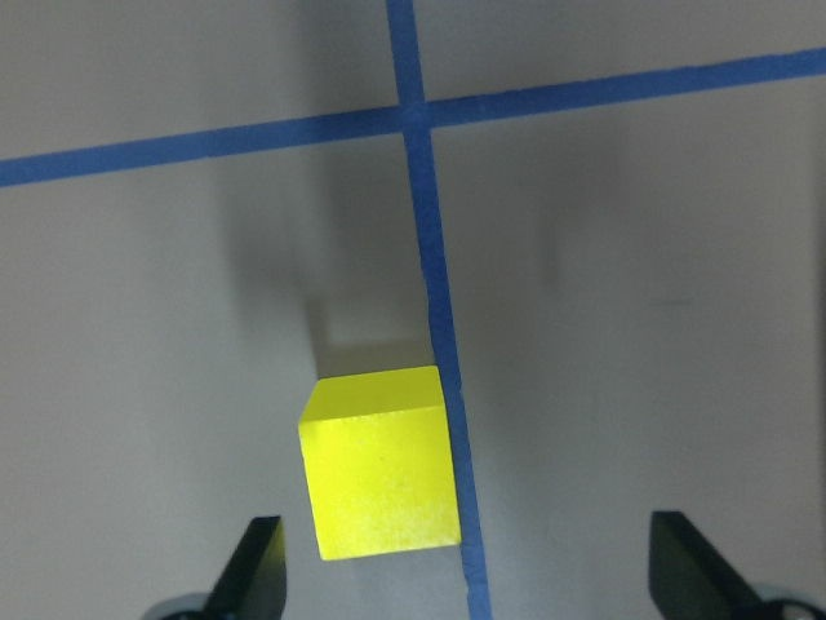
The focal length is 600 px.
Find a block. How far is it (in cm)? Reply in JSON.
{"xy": [374, 435], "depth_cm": 19.9}
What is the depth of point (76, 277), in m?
0.233
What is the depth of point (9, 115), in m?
0.221
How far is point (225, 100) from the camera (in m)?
0.223
